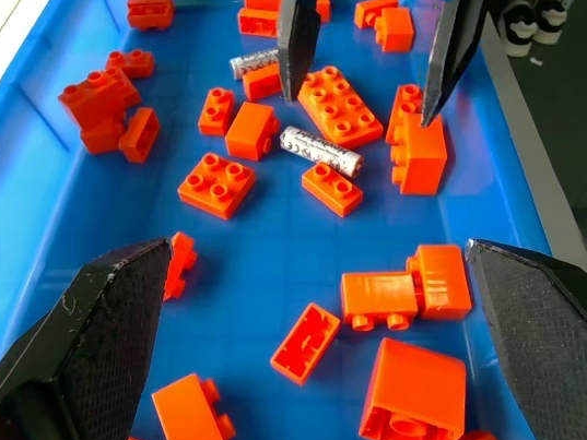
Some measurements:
From the viewpoint of this photo, the surface at (60, 23) is 23.3 centimetres away.
Between the surface at (167, 189) and the surface at (280, 94), the nearer to the camera turns out to be the surface at (167, 189).
Of the surface at (160, 181) and the surface at (255, 36), the one nearer the lens is the surface at (160, 181).
From the viewpoint of this photo, the surface at (413, 123) is 21.6 centimetres away.
The depth of the surface at (415, 431) is 15.2 centimetres.
distance from the surface at (413, 123) to the surface at (167, 189) is roughly 13.1 centimetres
From the surface at (160, 181) to the surface at (255, 36) it is 13.6 centimetres.
